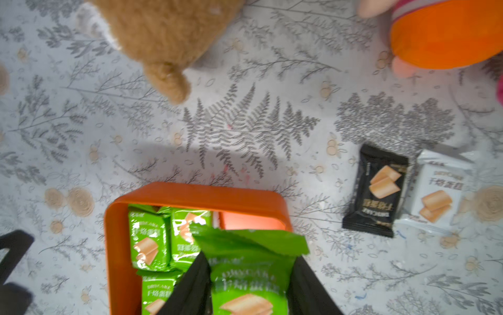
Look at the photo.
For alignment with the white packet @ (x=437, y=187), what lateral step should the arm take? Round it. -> Right: 19 centimetres
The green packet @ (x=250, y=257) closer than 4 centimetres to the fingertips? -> Yes
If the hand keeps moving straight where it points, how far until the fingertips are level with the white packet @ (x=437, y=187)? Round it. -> Approx. 9 centimetres
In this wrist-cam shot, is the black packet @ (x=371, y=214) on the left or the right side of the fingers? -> Right
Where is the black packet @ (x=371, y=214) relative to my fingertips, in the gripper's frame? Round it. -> Right: 13 centimetres, down: 5 centimetres, forward: 8 centimetres
